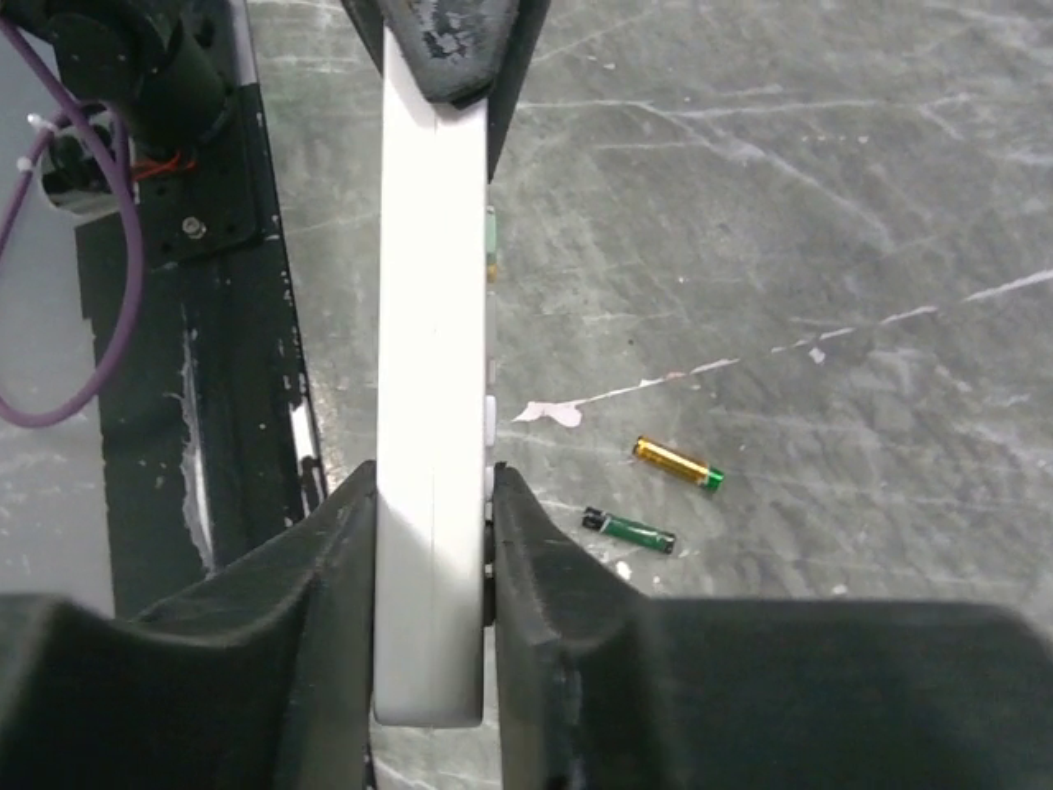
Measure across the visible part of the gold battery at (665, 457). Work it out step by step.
Real size ≈ 4.3 cm
Opposite edges: (635, 443), (720, 483)
Size in pixels = sqrt((720 - 635)^2 + (483 - 443)^2) = 94 px
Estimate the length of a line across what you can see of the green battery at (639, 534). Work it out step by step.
Real size ≈ 4.3 cm
Opposite edges: (582, 515), (673, 545)
Size in pixels = sqrt((673 - 582)^2 + (545 - 515)^2) = 96 px
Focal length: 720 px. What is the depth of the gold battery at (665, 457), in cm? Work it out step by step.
Distance from the camera = focal length * real size / size in pixels = 720 * 4.3 / 94 = 32.9 cm
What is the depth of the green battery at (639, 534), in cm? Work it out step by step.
Distance from the camera = focal length * real size / size in pixels = 720 * 4.3 / 96 = 32.2 cm
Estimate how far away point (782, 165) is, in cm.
38.3
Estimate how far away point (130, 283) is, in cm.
37.6
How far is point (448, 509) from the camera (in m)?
0.121
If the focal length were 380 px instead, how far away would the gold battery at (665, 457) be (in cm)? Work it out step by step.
Distance from the camera = focal length * real size / size in pixels = 380 * 4.3 / 94 = 17.4 cm
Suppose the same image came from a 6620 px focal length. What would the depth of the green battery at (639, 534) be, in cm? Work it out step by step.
Distance from the camera = focal length * real size / size in pixels = 6620 * 4.3 / 96 = 296.5 cm
